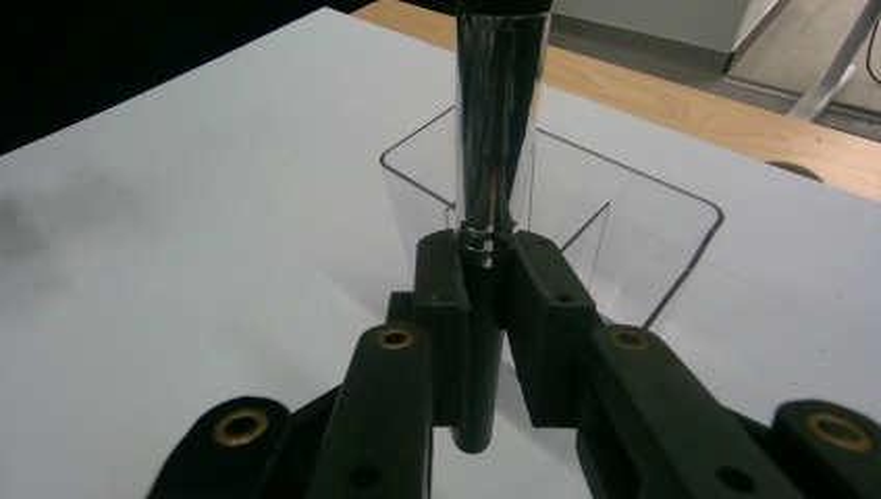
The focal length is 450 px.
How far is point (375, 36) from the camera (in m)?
0.51
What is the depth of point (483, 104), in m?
0.08
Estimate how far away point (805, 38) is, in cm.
151.2
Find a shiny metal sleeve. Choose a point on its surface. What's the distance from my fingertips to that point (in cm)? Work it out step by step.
Where the fingertips would meet: at (475, 275), depth ≈ 11.2 cm
Shiny metal sleeve: at (503, 40), depth ≈ 7.1 cm
Ahead = object depth - fingertip depth = 7.1 - 11.2 = -4.1 cm
Right of the fingertips ≈ 0.1 cm
Down from the fingertips ≈ -4.0 cm
Total distance = √(ahead² + right² + down²) = √((-4.1)² + 0.1² + (-4.0)²) = 5.7 cm
